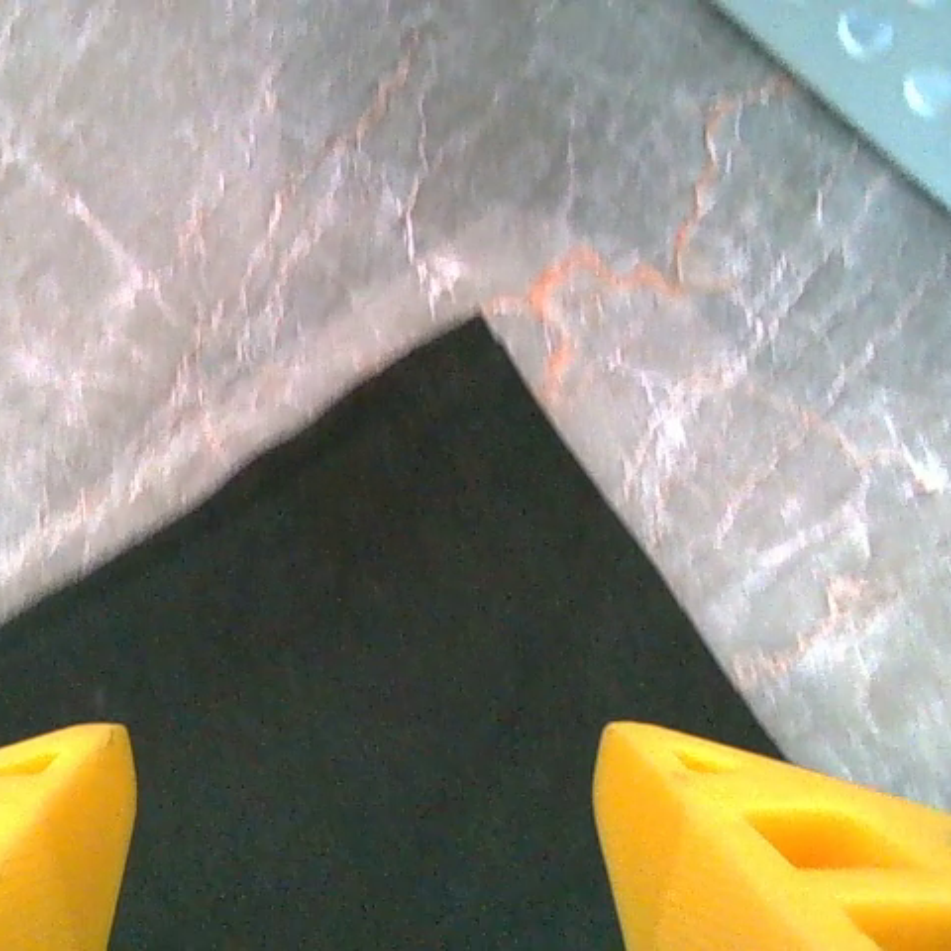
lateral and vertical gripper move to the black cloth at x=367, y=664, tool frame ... right 1 millimeter and down 29 millimeters
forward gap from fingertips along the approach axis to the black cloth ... 51 millimeters
